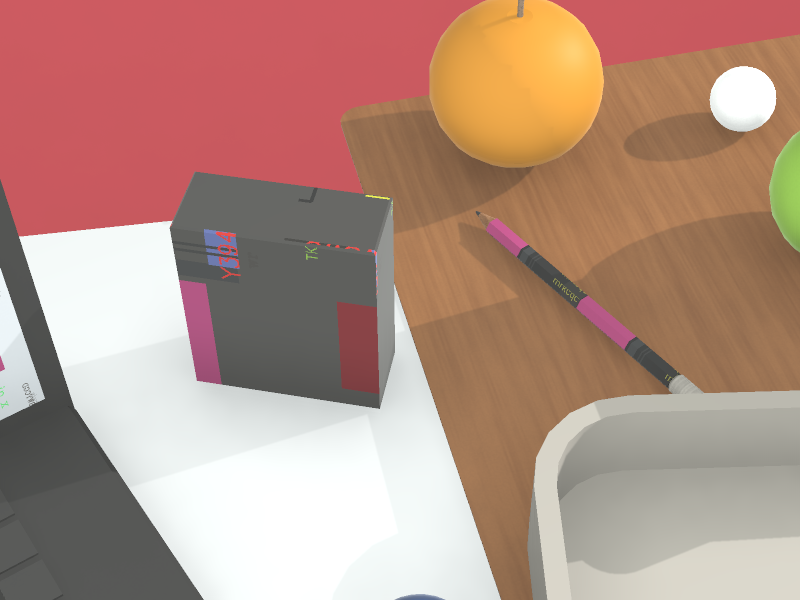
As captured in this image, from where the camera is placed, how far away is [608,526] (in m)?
0.480

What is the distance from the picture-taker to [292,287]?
0.479m

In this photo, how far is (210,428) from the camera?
0.515 m

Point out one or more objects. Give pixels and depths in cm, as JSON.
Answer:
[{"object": "pencil", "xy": [589, 308], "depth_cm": 54.3}]

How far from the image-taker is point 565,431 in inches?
18.34

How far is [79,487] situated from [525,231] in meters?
0.212

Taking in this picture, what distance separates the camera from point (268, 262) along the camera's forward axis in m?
0.473

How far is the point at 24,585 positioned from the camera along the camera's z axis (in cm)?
45.5

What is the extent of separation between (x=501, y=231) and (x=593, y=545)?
0.150m

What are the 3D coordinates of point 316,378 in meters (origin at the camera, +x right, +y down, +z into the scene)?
(-0.031, 0.029, 0.513)

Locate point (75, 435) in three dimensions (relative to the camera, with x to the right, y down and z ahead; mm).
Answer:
(-115, 48, 498)

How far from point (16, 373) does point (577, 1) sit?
579mm

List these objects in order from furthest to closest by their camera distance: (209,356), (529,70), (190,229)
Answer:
1. (529,70)
2. (209,356)
3. (190,229)

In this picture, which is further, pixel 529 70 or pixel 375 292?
pixel 529 70

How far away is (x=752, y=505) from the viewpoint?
0.485 m

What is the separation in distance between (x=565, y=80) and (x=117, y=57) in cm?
45.4

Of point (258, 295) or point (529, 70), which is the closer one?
point (258, 295)

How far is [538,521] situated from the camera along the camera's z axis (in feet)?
1.450
